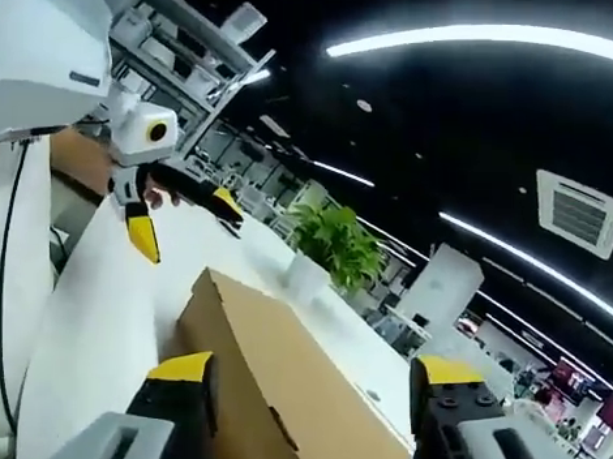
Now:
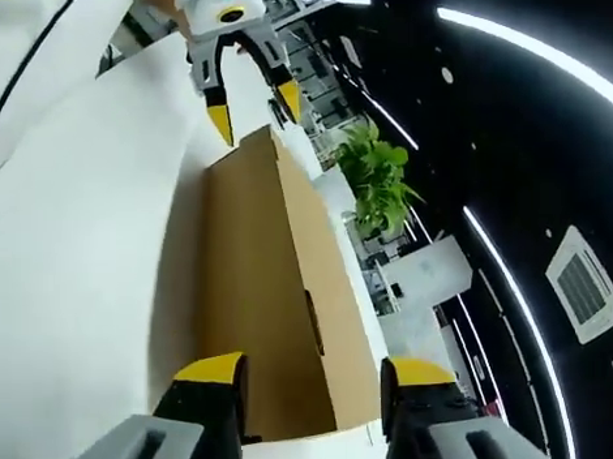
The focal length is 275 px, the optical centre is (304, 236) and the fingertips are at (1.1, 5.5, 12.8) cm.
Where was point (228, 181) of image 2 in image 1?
[196, 326]
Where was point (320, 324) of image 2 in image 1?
[287, 428]
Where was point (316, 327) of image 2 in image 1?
[285, 432]
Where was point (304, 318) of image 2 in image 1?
[274, 429]
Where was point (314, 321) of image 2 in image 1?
[282, 428]
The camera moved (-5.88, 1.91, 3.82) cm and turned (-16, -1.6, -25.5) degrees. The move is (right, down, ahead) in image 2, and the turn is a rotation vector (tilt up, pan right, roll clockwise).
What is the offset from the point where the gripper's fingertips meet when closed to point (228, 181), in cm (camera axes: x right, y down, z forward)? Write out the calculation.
In image 1: (196, 326)
Lens distortion: too large to triangulate
Depth ≈ 27.0 cm
Right of the camera ≈ -7.8 cm
Down from the camera ≈ -5.6 cm
Offset = (right, down, depth) - fingertips = (-7.8, -5.6, 27.0) - (1.1, 5.5, 12.8) = (-8.9, -11.1, 14.2) cm
Between the fingers? no
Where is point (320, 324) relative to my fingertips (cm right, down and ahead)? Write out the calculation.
In image 1: (287, 428)
Lens distortion: too large to triangulate
Depth ≈ 15.1 cm
Right of the camera ≈ 0.9 cm
Down from the camera ≈ 5.0 cm
Offset = (right, down, depth) - fingertips = (0.9, 5.0, 15.1) - (1.1, 5.5, 12.8) = (-0.2, -0.5, 2.3) cm
Between the fingers? no
